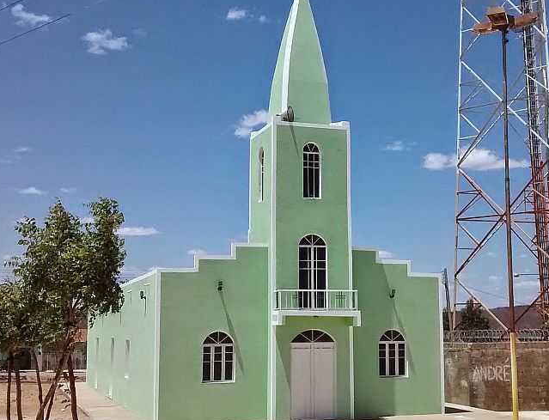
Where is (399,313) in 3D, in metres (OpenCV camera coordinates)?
(4.11, 3.40, 25.52)

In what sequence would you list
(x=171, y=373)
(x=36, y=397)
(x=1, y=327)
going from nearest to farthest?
(x=1, y=327) < (x=171, y=373) < (x=36, y=397)

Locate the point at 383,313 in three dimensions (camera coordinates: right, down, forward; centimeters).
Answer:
(354, 338, 2533)

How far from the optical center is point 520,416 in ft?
82.0

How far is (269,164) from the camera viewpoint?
2456 centimetres

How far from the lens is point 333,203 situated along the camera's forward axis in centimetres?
2470

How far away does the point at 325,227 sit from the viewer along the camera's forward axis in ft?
80.3

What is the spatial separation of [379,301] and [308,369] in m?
3.40

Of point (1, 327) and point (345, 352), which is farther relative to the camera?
point (345, 352)

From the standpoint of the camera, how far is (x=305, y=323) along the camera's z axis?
78.3 feet

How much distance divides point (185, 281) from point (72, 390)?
30.8 ft

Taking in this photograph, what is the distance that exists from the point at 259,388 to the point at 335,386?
2382 mm

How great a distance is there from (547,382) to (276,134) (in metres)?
13.3

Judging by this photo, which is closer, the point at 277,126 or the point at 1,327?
the point at 1,327

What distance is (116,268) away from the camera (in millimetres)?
14025

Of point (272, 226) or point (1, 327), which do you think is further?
point (272, 226)

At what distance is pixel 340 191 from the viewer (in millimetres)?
24867

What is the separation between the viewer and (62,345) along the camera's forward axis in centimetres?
1468

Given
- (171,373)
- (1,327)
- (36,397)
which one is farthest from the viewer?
(36,397)

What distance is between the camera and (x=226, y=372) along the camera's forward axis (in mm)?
23468

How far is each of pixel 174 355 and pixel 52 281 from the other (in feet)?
31.3

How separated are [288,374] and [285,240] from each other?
4.06m

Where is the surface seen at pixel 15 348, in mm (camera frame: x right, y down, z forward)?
(-5887, 3139, 17870)
